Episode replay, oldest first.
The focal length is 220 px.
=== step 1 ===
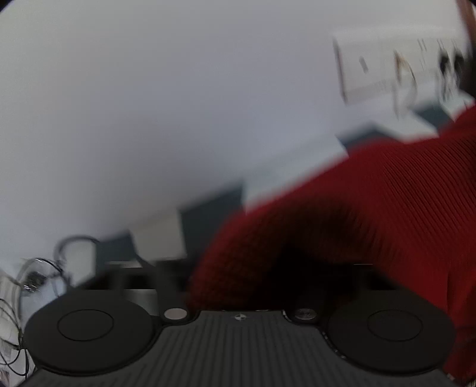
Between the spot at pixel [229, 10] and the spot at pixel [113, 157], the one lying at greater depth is the spot at pixel [113, 157].
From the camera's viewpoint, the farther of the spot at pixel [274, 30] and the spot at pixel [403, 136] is the spot at pixel [403, 136].
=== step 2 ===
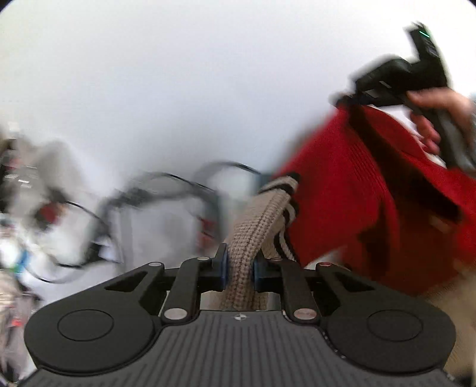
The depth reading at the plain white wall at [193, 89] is 15 inches.
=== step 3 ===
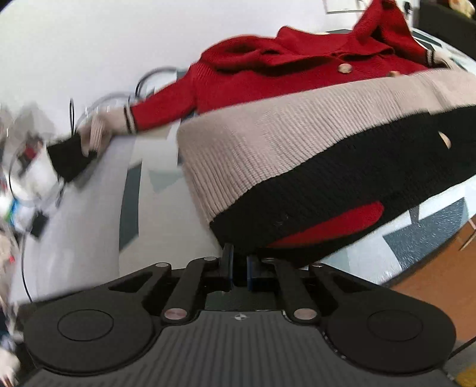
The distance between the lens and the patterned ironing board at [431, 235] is 6 inches.
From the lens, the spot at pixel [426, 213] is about 6 inches away.
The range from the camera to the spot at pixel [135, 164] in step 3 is 13 inches.
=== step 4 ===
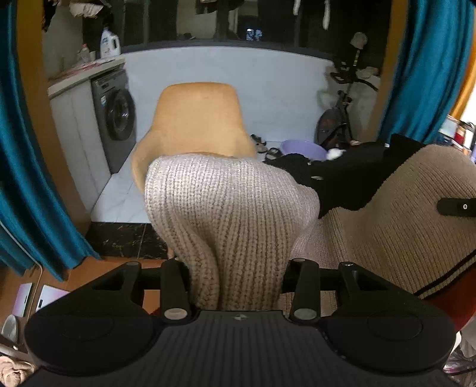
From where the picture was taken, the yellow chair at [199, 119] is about 44 inches away.
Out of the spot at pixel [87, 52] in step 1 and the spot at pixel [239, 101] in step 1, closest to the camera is the spot at pixel [87, 52] in step 1.
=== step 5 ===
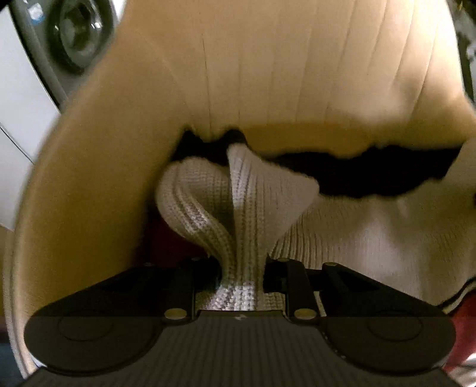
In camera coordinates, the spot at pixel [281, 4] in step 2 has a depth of 11 inches.
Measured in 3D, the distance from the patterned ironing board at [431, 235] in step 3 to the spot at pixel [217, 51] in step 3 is 19 inches.
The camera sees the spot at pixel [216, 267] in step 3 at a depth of 4 inches.
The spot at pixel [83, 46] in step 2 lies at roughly 11 inches from the camera.
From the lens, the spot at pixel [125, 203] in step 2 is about 19 inches away.
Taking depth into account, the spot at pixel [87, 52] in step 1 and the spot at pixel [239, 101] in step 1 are 9 inches apart.
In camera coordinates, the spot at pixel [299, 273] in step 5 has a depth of 4 inches.
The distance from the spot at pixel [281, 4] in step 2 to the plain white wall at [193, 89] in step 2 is 9 inches.
